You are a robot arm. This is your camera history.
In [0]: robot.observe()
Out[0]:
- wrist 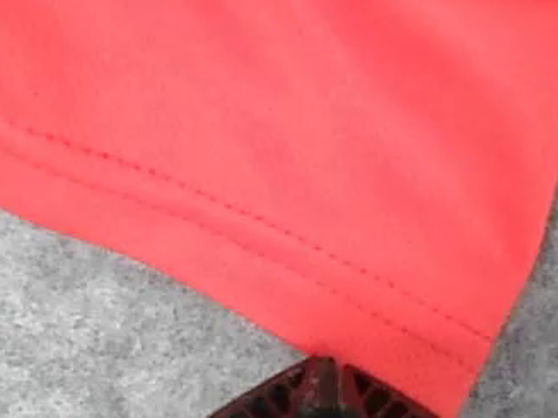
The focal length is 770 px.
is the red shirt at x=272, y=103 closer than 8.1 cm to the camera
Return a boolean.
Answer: False
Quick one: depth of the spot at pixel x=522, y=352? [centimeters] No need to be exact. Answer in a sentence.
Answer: The z-distance from the camera to the spot at pixel x=522, y=352 is 13 cm.
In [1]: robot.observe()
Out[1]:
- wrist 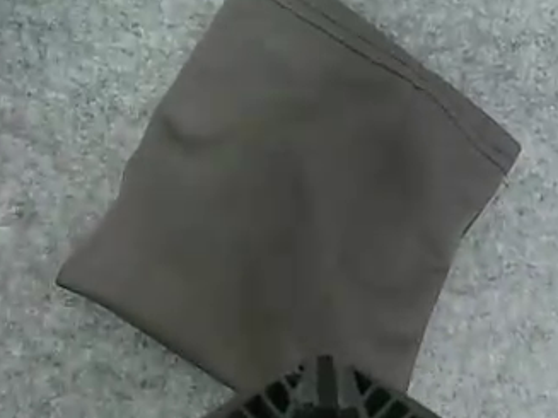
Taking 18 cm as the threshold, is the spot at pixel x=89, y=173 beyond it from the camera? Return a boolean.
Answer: True
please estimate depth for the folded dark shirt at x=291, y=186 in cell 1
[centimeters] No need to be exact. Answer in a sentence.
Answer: The photo places the folded dark shirt at x=291, y=186 in cell 1 at a depth of 34 cm.
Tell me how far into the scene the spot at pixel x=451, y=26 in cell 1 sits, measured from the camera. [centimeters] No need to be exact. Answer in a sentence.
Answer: The distance from the camera to the spot at pixel x=451, y=26 in cell 1 comes out to 40 cm.
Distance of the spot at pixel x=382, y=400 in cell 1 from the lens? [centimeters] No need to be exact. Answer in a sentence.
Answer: The camera sees the spot at pixel x=382, y=400 in cell 1 at a depth of 12 cm.
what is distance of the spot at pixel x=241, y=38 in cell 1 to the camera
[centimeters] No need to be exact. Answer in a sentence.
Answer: The range from the camera to the spot at pixel x=241, y=38 in cell 1 is 35 cm.
